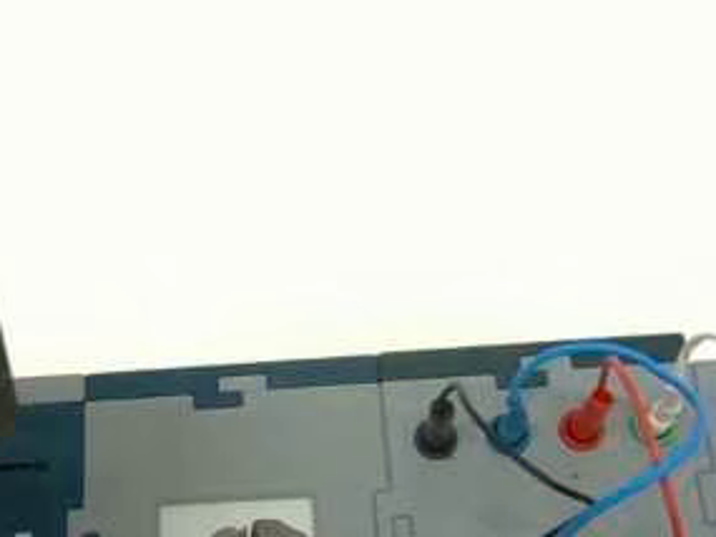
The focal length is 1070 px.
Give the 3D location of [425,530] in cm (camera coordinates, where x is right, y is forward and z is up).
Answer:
(2.0, 32.7, -8.0)

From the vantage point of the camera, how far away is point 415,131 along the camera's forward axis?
0.51 m

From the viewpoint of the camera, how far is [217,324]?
0.46 m

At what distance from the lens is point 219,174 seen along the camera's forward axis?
49.4 cm

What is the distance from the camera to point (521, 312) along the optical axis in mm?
465

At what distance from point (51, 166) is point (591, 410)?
0.28m

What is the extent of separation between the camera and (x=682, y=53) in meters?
0.53

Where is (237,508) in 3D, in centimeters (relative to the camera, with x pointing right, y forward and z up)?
(-3.8, 33.1, -7.6)

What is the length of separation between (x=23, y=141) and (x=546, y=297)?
251 millimetres

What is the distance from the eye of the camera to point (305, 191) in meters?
0.49

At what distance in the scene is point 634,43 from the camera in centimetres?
52.9

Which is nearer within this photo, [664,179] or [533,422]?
[533,422]

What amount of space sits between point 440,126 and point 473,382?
0.615 ft

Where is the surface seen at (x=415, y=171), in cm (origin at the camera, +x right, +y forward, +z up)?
(2.4, 49.6, 4.2)

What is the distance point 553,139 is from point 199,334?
0.596 ft

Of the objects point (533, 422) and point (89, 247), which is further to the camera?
point (89, 247)

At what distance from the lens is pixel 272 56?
52.6 cm

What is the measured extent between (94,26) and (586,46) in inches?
9.26

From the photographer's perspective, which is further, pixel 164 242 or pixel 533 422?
pixel 164 242

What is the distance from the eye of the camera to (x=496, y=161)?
499 mm

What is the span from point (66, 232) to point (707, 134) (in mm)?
287
